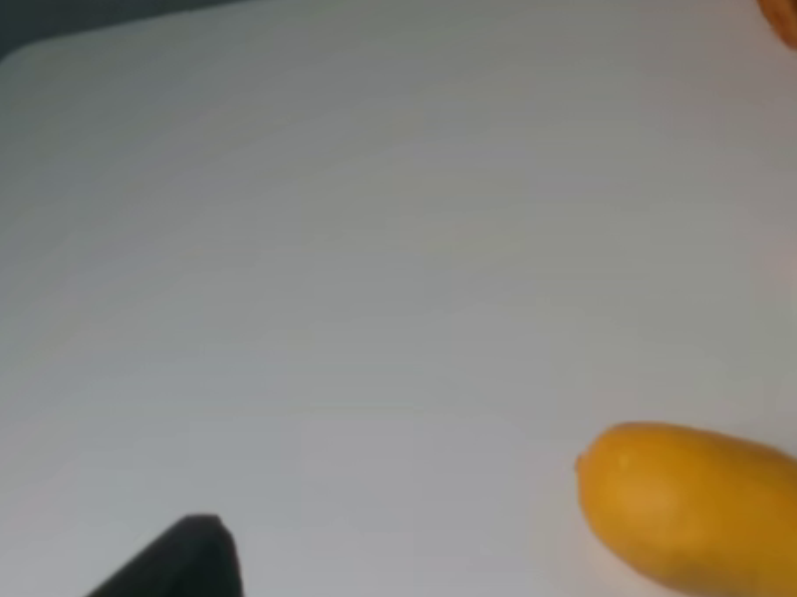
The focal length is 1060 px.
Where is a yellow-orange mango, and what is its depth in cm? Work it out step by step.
Location: (727, 520)
Edge pixels: (714, 595), (750, 441)
Span in pixels = sqrt((750 - 714)^2 + (595 - 441)^2) = 158 px
Real span ≈ 5.7 cm
Distance from the camera = focal length * real span / span in pixels = 1060 * 5.7 / 158 = 38.2 cm
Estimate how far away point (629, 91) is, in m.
0.582
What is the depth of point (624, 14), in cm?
62.0
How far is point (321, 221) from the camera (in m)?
0.546
